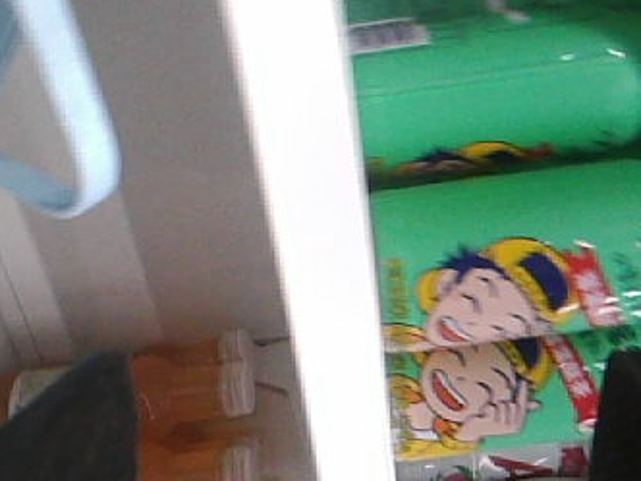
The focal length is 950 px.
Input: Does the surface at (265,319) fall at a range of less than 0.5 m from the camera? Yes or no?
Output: no
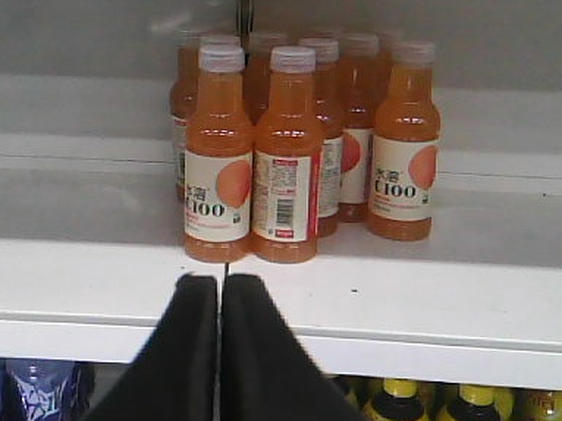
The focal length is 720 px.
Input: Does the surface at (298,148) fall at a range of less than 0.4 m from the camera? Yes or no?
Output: no
